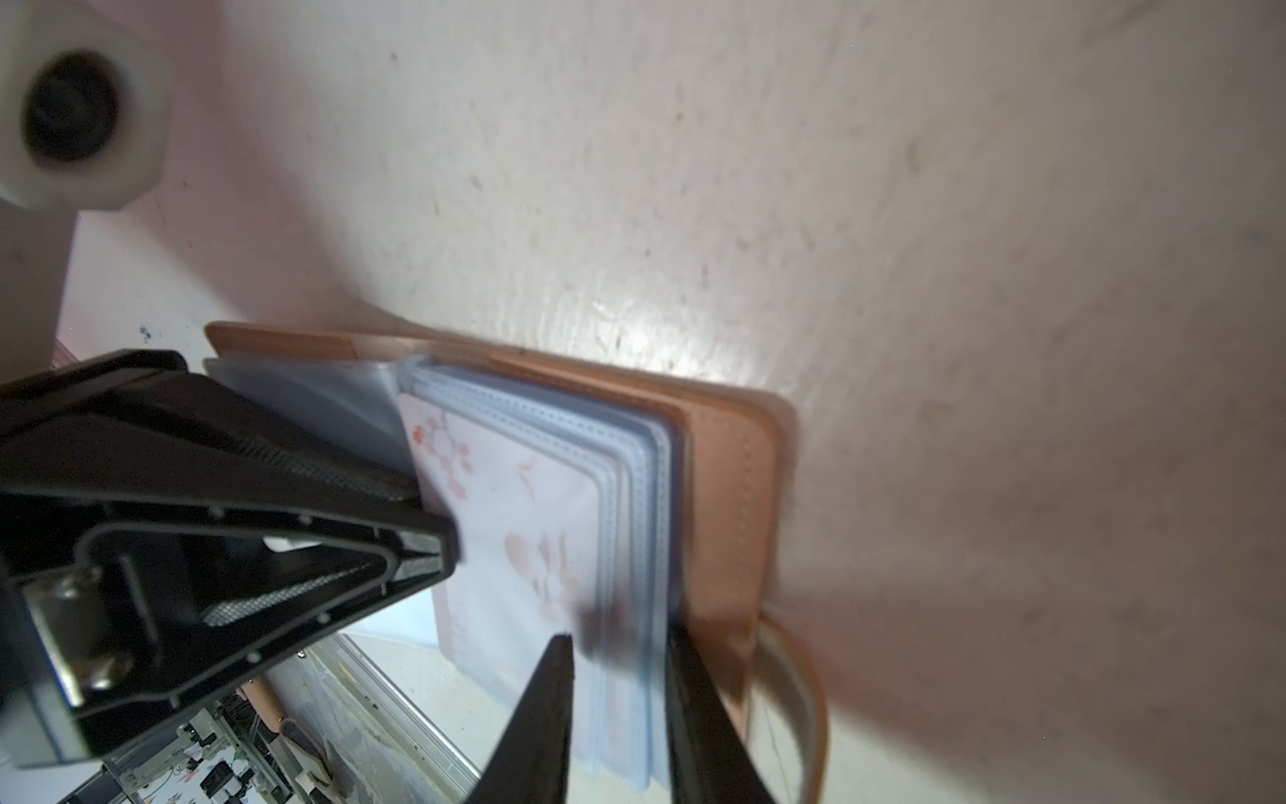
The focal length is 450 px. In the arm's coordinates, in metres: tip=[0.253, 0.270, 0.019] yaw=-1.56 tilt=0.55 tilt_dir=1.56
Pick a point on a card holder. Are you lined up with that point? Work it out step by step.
Card holder: at (724, 486)
Going straight down, the gripper lands at: (632, 645)
Offset right in the image ≈ 0.014 m
Offset up in the image ≈ 0.041 m
Image right, in the arm's axes = (cos(yaw), sin(yaw)) = (cos(-1.56), sin(-1.56)) = (0.011, -1.000)
Image up, in the arm's axes = (-sin(yaw), cos(yaw)) = (1.000, 0.011)
Move = offset right × image right + offset up × image up = 0.014 × (0.011, -1.000) + 0.041 × (1.000, 0.011) = (0.041, -0.014) m
Goal = tip + move = (0.253, 0.270) + (0.041, -0.014) = (0.294, 0.256) m
Distance to move = √(0.041² + (-0.014)²) = 0.043 m
Lined up (within 0.02 m)? 0.043 ≥ 0.02, so no
